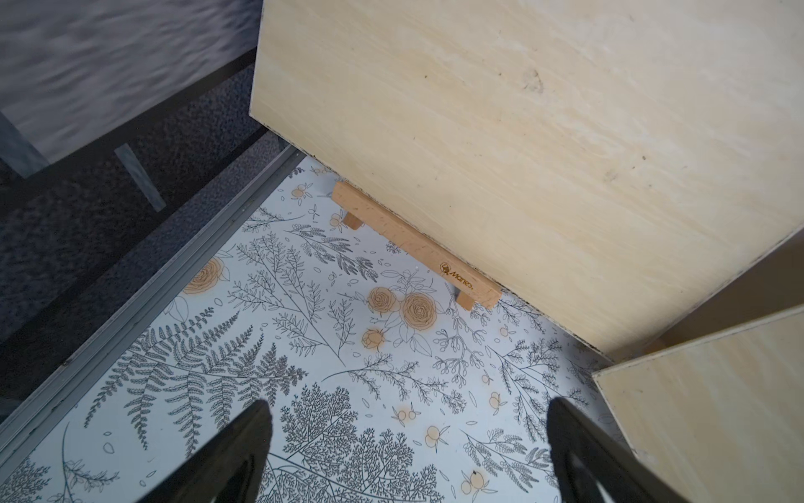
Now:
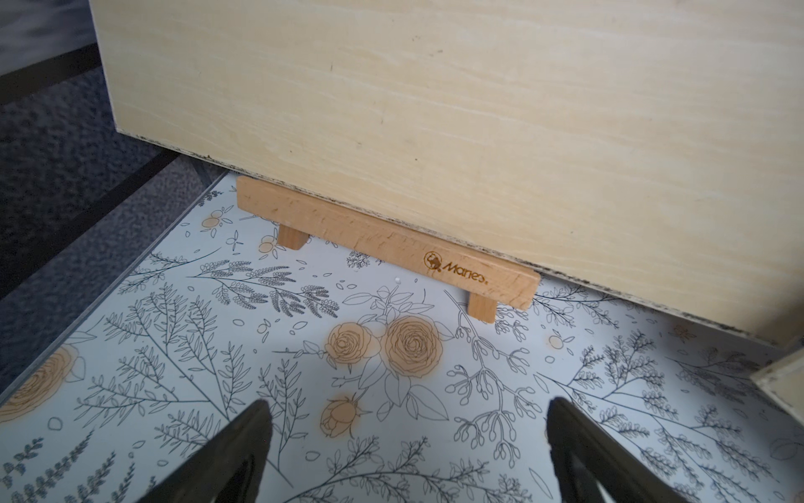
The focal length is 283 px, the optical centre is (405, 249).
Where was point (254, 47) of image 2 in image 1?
[369, 107]
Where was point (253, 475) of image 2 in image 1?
on the gripper
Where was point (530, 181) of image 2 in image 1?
[511, 240]
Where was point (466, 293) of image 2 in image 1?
[458, 289]
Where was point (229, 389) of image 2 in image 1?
[312, 308]
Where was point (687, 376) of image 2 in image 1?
[573, 370]
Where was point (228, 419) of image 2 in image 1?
[312, 324]
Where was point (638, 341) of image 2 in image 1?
[553, 345]
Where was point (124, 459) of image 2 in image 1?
[257, 330]
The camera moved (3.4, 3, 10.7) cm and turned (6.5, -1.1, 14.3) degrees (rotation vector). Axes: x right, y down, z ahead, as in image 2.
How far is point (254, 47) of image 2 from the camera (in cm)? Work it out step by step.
Same point in image 1: (369, 107)
Lens distortion: small, but non-square pixels can throw off triangulation
Estimated depth ≈ 16.5 cm
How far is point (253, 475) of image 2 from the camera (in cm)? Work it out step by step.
Same point in image 1: it moves with the camera, so can't triangulate
Estimated depth ≈ 8.7 cm
